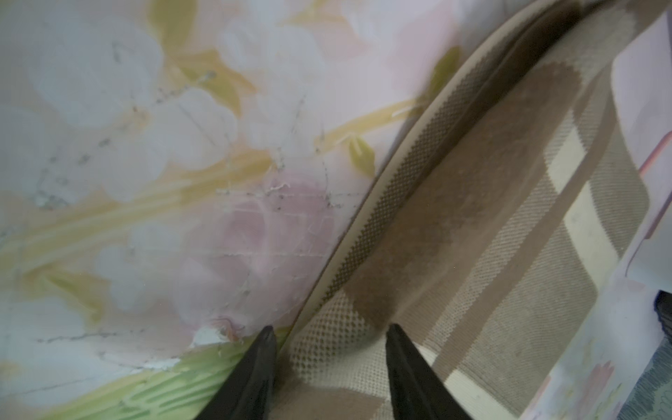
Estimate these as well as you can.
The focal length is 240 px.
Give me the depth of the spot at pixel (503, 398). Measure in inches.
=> 6.6
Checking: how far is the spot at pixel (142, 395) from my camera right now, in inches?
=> 3.8
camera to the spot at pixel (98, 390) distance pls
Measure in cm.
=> 9.0
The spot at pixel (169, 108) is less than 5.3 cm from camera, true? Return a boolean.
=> false
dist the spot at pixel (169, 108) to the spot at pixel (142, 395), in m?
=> 0.108
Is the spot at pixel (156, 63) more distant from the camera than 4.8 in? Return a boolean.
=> false
